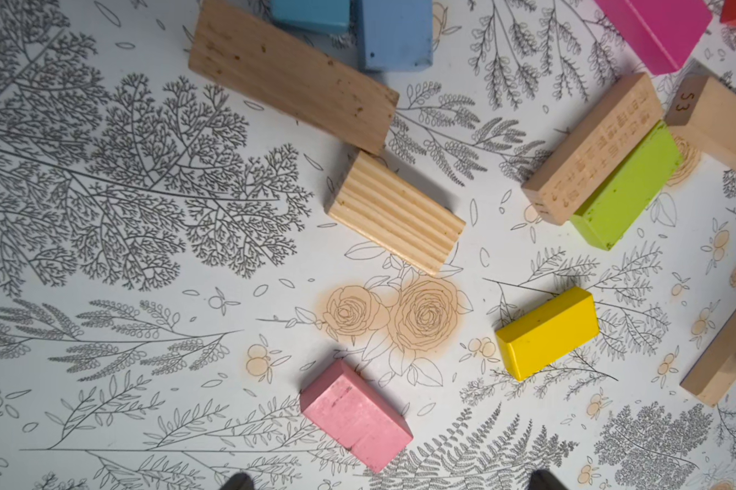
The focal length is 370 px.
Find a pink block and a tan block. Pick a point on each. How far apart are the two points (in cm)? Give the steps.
Pink block: pixel (342, 405), depth ≈ 18.6 cm
Tan block: pixel (246, 54), depth ≈ 13.2 cm
Difference in the image plane ≈ 13.7 cm
Depth difference = 18.6 - 13.2 = 5.4 cm
Total distance = sqrt(difference in the image plane^2 + depth difference^2) = sqrt(13.7^2 + 5.4^2) = 14.7 cm
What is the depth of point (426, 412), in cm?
22.1
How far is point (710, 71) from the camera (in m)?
0.205
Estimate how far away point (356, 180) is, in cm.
15.6
